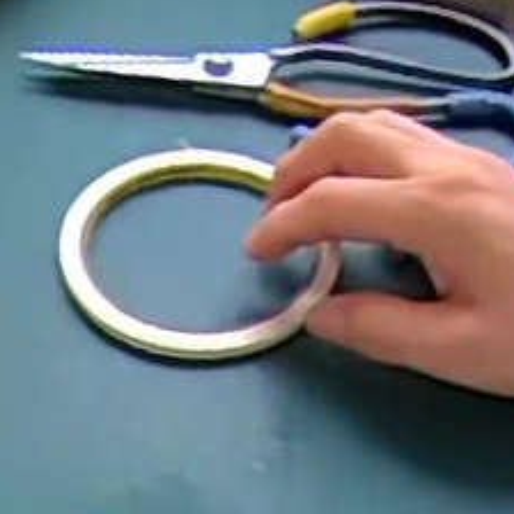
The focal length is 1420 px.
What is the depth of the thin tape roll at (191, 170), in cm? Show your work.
Opposite edges: (57, 254), (340, 254)
Physical span ≈ 9.6 cm
Apparent span = 340 − 57 = 283 px
Distance = focal length × physical span ÷ apparent span = 1420 × 9.6 ÷ 283 = 48.2 cm
